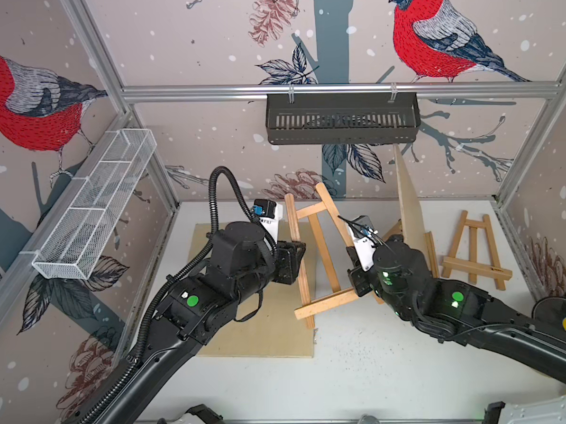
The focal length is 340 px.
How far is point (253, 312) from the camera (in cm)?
56.2
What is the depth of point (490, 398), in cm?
82.5
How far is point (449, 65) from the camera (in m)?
0.92
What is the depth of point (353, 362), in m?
0.87
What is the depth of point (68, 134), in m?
0.79
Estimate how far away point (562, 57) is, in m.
0.89
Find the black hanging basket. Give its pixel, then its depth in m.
(297, 119), 1.078 m
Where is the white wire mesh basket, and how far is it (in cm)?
(69, 252), 70.6 cm
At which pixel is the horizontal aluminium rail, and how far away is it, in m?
(393, 93), 0.916 m
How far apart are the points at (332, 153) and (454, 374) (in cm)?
73.6
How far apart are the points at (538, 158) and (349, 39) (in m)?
0.70
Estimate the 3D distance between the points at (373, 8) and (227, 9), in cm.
34.9
